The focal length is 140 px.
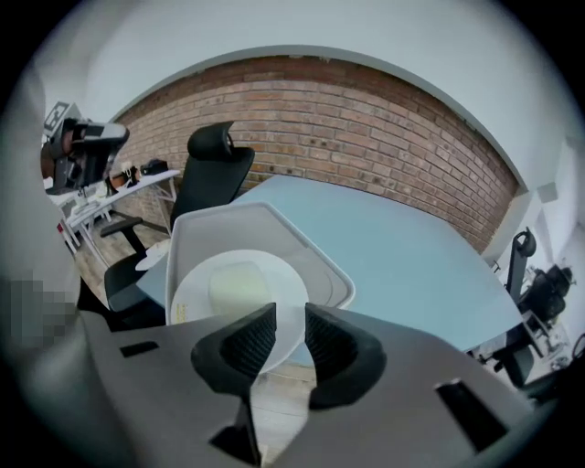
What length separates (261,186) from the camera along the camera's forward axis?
0.56 meters

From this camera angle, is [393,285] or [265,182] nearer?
[393,285]

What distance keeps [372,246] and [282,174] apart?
0.68m

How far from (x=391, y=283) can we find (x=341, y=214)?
0.27 meters

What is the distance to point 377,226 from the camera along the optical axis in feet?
1.33

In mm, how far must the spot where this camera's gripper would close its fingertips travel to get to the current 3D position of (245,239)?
161

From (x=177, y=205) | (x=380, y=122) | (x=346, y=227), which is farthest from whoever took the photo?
(x=177, y=205)

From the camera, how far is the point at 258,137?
2.288 ft

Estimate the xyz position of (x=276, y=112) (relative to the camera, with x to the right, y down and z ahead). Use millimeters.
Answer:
(-85, -677, 606)

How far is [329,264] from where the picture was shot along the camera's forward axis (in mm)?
210

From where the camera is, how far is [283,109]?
1.934 feet

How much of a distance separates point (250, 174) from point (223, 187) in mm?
362

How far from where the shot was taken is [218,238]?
0.23 meters

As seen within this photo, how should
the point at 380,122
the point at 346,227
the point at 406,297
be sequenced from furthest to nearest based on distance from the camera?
the point at 380,122, the point at 346,227, the point at 406,297

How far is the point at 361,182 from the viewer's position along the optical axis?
2.395 feet

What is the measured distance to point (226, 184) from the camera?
20.70 inches

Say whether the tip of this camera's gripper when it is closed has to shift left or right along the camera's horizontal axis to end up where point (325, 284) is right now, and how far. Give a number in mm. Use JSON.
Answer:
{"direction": "right", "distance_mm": 53}

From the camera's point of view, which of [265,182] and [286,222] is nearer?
[286,222]

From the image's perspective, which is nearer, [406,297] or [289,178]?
[406,297]

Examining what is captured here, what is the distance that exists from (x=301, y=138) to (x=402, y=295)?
812mm

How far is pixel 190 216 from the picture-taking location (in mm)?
273

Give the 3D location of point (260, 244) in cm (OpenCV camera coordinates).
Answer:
(-5.5, 1.4, 23.5)

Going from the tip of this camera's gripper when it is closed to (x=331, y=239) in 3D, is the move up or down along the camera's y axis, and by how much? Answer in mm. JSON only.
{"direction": "up", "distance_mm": 45}

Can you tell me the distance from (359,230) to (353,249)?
104 mm

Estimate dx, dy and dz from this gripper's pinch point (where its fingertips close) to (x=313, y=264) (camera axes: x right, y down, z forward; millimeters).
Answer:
(41, -9, 104)

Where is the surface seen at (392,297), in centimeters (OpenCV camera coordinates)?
(17.2, 10.4, 19.4)

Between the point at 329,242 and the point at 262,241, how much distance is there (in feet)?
0.49
